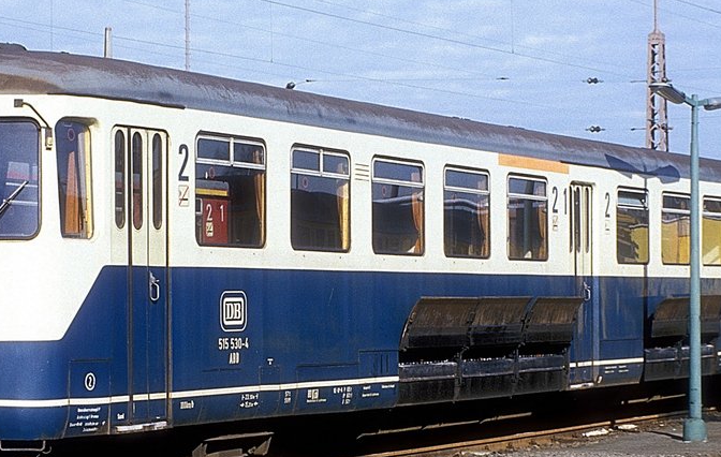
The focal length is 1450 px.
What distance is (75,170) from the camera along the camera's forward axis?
1064 centimetres

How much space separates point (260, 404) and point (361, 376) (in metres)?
1.60

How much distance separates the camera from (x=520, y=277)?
16.0m

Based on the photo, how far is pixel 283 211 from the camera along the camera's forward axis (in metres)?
12.6

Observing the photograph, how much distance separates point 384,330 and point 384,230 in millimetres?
966

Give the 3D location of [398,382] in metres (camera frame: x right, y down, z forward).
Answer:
(0.37, 1.51, 14.16)

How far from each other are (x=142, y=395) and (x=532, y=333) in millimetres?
6204

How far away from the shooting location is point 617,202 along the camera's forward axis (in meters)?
18.1

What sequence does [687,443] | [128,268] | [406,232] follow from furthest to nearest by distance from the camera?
[687,443] → [406,232] → [128,268]

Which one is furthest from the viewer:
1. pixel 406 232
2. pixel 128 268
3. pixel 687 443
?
pixel 687 443

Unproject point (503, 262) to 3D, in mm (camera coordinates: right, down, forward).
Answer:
(1535, 365, 15645)

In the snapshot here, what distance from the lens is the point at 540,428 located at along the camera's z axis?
18.7 metres

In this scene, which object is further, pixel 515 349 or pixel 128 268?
pixel 515 349

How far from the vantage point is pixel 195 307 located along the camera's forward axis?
455 inches

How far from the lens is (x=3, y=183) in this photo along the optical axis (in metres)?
10.4

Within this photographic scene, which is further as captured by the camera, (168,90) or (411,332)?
(411,332)

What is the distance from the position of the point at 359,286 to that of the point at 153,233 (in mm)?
2893

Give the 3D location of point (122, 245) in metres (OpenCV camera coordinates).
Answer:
(-1.80, 0.12, 10.88)

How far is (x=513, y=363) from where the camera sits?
52.1 ft

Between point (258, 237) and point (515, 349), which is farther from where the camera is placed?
point (515, 349)

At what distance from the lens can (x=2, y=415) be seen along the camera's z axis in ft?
33.1

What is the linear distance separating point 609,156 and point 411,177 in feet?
15.6

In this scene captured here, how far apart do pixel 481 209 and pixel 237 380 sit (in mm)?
4310
